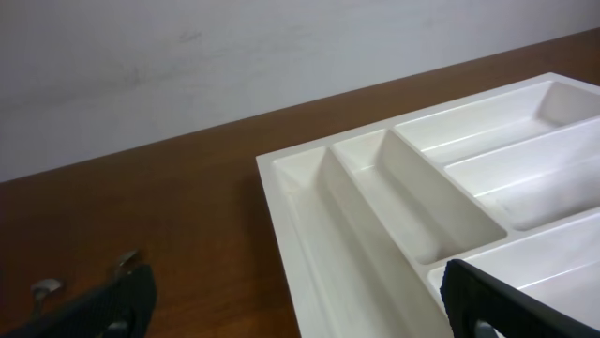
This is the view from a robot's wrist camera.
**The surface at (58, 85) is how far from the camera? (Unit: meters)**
0.506

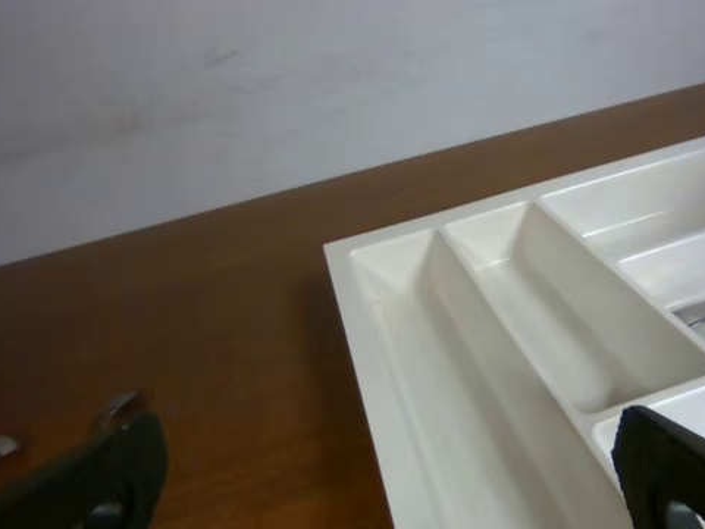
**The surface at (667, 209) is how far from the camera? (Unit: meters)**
0.397

